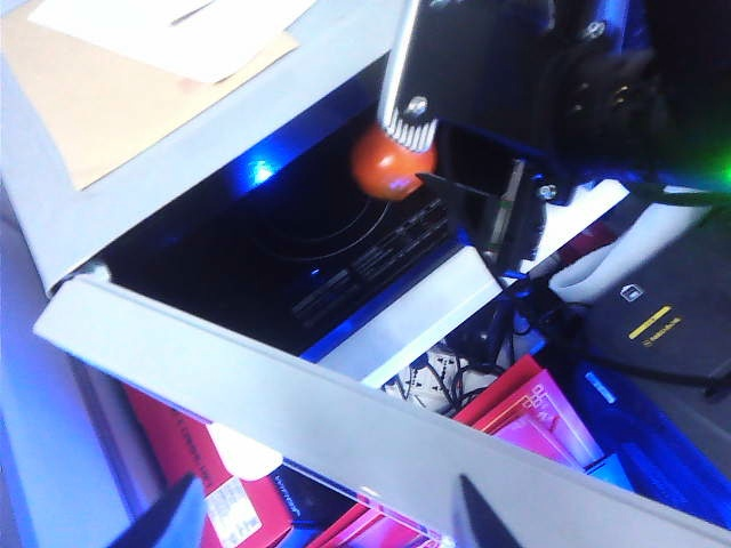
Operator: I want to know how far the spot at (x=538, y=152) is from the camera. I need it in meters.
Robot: 0.250 meters.
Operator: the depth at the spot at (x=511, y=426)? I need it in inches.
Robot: 25.5 inches.
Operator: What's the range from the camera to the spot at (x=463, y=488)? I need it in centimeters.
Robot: 9.0 centimeters.
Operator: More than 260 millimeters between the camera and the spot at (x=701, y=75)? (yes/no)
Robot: No.
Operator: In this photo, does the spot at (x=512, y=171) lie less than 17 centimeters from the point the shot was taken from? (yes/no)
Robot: No.
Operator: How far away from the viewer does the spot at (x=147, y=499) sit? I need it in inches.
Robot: 23.8 inches.
